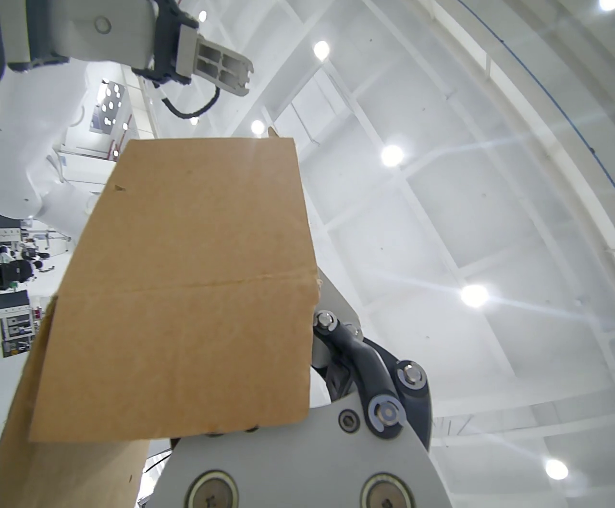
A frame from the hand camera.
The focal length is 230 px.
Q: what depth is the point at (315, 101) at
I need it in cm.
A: approximately 528.7 cm
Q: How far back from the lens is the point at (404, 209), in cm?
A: approximately 467.1 cm
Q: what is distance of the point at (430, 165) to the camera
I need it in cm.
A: approximately 425.4 cm
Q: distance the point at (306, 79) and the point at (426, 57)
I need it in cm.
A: approximately 257.6 cm
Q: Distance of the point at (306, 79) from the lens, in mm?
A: approximately 5240 mm
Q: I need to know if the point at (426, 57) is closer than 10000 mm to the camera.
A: yes
